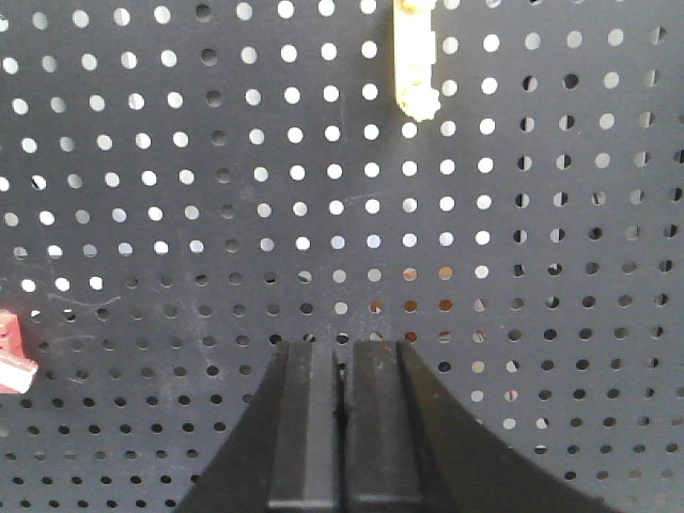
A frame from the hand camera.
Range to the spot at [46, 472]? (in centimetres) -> It's about 28.6cm away.
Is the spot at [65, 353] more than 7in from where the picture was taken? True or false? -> true
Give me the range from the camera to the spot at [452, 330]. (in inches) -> Roughly 9.8in.
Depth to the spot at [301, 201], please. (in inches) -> It's roughly 9.2in from the lens.
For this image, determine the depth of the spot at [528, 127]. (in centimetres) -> It's roughly 22.2cm from the lens.
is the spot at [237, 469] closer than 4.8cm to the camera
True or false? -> false
